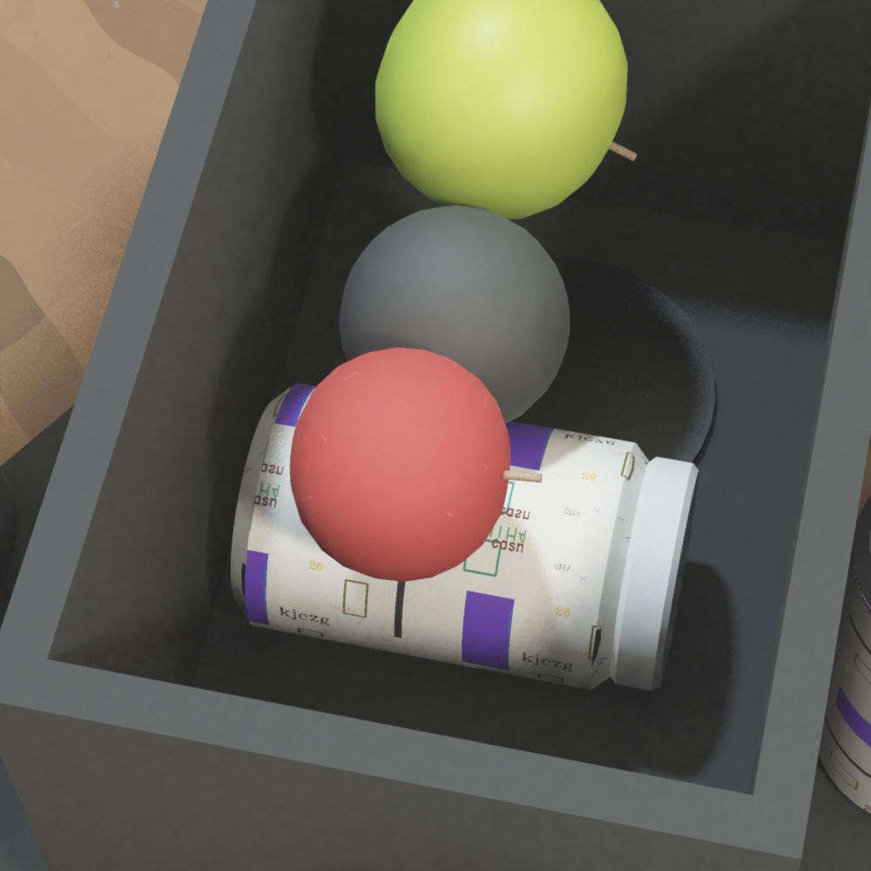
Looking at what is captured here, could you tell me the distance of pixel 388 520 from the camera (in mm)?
716

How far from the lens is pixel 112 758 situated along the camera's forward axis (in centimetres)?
67.4

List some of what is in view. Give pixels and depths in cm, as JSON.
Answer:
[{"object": "jar", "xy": [518, 597], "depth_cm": 78.5}]

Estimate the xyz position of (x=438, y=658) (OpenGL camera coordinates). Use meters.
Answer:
(0.001, -0.066, -0.813)

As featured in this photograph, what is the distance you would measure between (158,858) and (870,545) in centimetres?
20.8

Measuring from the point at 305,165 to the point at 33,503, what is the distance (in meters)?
0.139

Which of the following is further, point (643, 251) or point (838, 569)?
point (643, 251)

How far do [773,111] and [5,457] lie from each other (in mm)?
272

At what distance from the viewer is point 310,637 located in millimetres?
850

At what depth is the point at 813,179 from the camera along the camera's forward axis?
891 millimetres

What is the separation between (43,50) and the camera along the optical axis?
3.192 feet

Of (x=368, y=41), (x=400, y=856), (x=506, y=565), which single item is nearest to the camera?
(x=400, y=856)

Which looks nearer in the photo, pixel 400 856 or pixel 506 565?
pixel 400 856

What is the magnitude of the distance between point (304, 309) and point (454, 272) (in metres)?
0.156

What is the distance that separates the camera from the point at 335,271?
0.917 meters

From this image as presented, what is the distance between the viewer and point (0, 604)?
0.861 m

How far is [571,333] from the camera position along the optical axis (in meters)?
0.898

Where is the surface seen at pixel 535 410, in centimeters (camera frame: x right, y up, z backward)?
(3.2, 0.8, -88.4)
